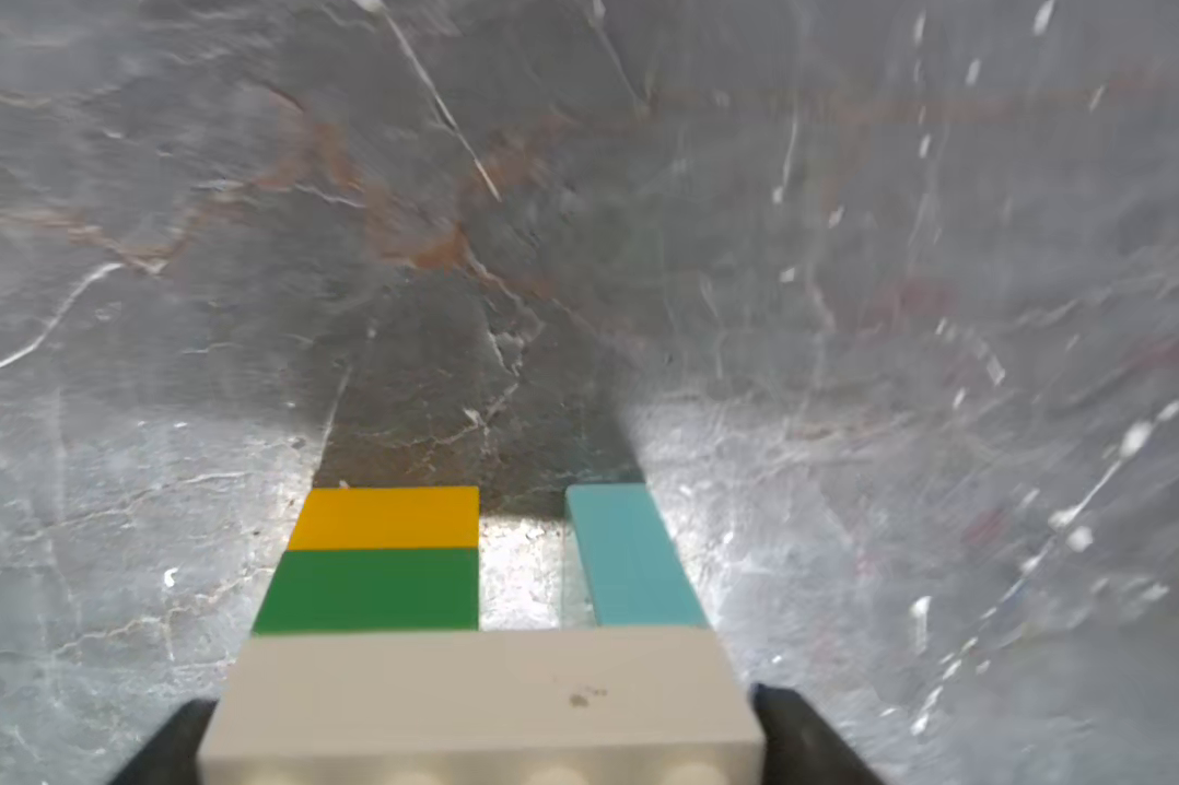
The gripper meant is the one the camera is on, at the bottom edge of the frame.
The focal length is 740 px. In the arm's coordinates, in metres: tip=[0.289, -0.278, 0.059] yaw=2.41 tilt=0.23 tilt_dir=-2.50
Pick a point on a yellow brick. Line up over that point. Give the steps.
Yellow brick: at (352, 516)
Spot straight below the gripper: (487, 746)
Offset right in the image ≈ -0.021 m
Offset up in the image ≈ 0.012 m
Image right, in the arm's axes = (cos(yaw), sin(yaw)) = (cos(2.41), sin(2.41)) = (-0.744, 0.668)
Image up, in the arm's axes = (-sin(yaw), cos(yaw)) = (-0.668, -0.744)
Move = offset right × image right + offset up × image up = -0.021 × (-0.744, 0.668) + 0.012 × (-0.668, -0.744) = (0.008, -0.023) m
Goal = tip + move = (0.289, -0.278) + (0.008, -0.023) = (0.297, -0.301) m
Distance to move = √(0.008² + (-0.023)²) = 0.024 m
Lined up already (within 0.02 m)? 0.024 ≥ 0.02, so no
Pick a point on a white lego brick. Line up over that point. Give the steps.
White lego brick: at (593, 730)
Spot straight below the gripper: (487, 746)
Offset right in the image ≈ 0.011 m
Offset up in the image ≈ 0.011 m
Image right, in the arm's axes = (cos(yaw), sin(yaw)) = (cos(2.41), sin(2.41)) = (-0.744, 0.668)
Image up, in the arm's axes = (-sin(yaw), cos(yaw)) = (-0.668, -0.744)
Move = offset right × image right + offset up × image up = 0.011 × (-0.744, 0.668) + 0.011 × (-0.668, -0.744) = (-0.016, -0.001) m
Goal = tip + move = (0.289, -0.278) + (-0.016, -0.001) = (0.273, -0.279) m
Distance to move = √((-0.016)² + (-0.001)²) = 0.016 m
Lined up already (within 0.02 m)? 0.016 < 0.02, so yes
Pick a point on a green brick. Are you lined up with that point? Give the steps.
Green brick: at (330, 589)
Spot straight below the gripper: (487, 746)
Offset right in the image ≈ -0.024 m
Offset up in the image ≈ 0.010 m
Image right, in the arm's axes = (cos(yaw), sin(yaw)) = (cos(2.41), sin(2.41)) = (-0.744, 0.668)
Image up, in the arm's axes = (-sin(yaw), cos(yaw)) = (-0.668, -0.744)
Move = offset right × image right + offset up × image up = -0.024 × (-0.744, 0.668) + 0.010 × (-0.668, -0.744) = (0.011, -0.023) m
Goal = tip + move = (0.289, -0.278) + (0.011, -0.023) = (0.300, -0.301) m
Distance to move = √(0.011² + (-0.023)²) = 0.025 m
Lined up (within 0.02 m)? 0.025 ≥ 0.02, so no
